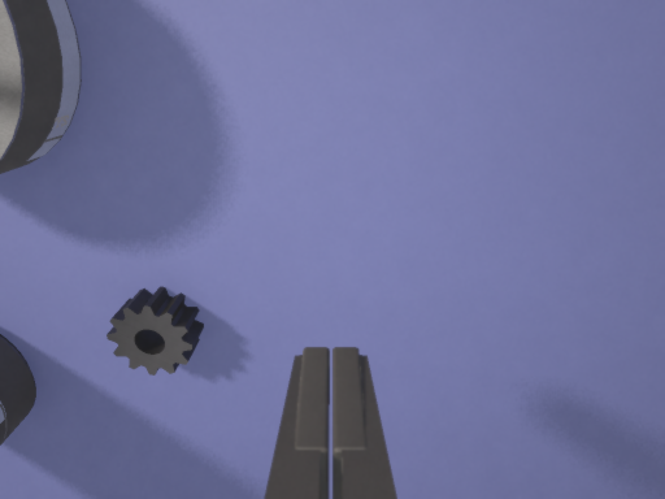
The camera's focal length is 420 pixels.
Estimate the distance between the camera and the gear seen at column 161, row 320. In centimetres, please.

16.0 cm

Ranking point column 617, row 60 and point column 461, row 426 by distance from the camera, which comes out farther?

Point column 461, row 426

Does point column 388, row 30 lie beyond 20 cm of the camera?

No

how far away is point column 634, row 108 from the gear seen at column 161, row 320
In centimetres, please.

17.8 cm

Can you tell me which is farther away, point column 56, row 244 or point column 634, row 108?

Point column 56, row 244

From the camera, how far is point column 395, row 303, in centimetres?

17.0 cm

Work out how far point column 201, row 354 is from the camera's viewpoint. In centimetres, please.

18.4 cm

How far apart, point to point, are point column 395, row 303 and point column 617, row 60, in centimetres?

10.9 cm

